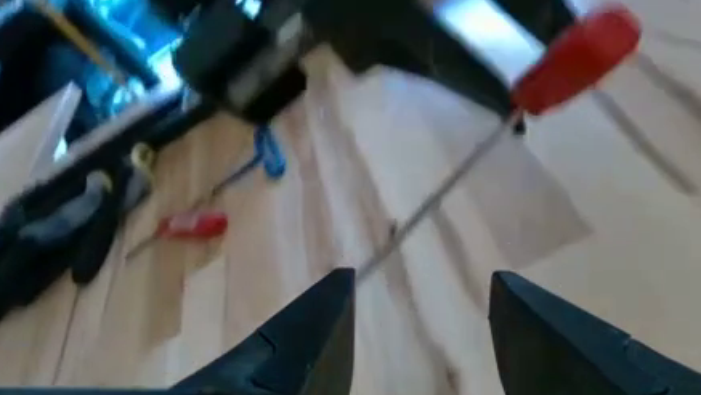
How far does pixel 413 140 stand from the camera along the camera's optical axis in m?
0.371

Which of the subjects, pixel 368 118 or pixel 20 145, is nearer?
pixel 368 118

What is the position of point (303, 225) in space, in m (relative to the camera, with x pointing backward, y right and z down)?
(-0.374, -0.033, 0.020)

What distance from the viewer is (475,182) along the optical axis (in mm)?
316

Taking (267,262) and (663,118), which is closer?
(663,118)

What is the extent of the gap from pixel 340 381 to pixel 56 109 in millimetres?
1068

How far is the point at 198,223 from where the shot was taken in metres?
0.431

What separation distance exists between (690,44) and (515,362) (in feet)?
0.962

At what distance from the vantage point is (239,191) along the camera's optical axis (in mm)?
447

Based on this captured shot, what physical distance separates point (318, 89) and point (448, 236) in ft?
0.801

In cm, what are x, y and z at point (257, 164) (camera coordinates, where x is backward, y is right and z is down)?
(-46.3, -8.2, -2.9)

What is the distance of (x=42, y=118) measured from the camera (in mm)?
985

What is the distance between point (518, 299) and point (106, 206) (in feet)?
1.706

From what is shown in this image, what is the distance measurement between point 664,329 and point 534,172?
11.4 centimetres

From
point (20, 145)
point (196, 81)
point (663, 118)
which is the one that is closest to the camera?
point (196, 81)

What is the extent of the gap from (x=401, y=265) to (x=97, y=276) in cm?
32.4

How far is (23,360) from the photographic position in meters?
0.458

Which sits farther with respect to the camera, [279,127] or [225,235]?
[279,127]

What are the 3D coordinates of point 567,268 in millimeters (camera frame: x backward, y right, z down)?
(-248, 105, 35)

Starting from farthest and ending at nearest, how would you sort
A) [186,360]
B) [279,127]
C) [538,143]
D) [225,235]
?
[279,127] > [225,235] > [186,360] > [538,143]

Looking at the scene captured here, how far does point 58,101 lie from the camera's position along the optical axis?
1.016 m

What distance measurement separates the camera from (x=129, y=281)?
0.449m

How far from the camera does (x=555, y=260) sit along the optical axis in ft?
0.834
